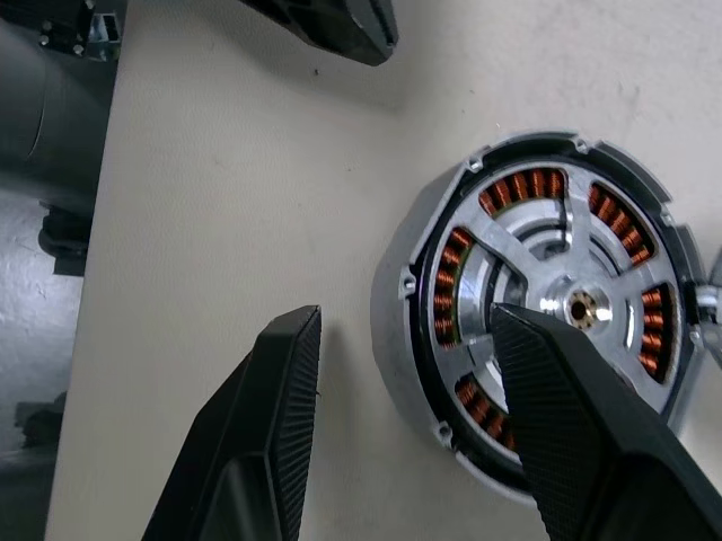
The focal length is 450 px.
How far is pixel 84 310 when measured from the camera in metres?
0.103

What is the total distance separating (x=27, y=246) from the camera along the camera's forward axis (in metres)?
0.691

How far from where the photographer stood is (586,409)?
0.206 feet

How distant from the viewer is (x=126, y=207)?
0.351 feet

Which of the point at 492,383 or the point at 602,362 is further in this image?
the point at 492,383

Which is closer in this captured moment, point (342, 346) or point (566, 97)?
point (342, 346)

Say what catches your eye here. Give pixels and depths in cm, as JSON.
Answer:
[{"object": "housing", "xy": [397, 338], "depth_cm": 10.2}, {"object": "rotor", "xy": [564, 306], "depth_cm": 11.0}]

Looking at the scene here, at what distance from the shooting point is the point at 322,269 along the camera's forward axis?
119mm

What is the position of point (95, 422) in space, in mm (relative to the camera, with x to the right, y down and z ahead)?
(-59, 34, 101)

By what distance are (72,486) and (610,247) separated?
0.146m

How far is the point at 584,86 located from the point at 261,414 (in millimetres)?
154

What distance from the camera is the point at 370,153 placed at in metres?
0.126

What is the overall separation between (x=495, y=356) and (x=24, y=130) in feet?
0.992

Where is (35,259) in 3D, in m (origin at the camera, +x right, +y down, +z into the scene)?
(-0.503, -0.020, 0.693)

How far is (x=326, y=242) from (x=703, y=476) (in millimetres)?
89

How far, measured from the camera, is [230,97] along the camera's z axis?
0.381 ft

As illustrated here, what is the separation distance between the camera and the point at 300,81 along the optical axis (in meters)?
0.122

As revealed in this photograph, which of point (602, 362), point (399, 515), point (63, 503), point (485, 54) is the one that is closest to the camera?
point (602, 362)
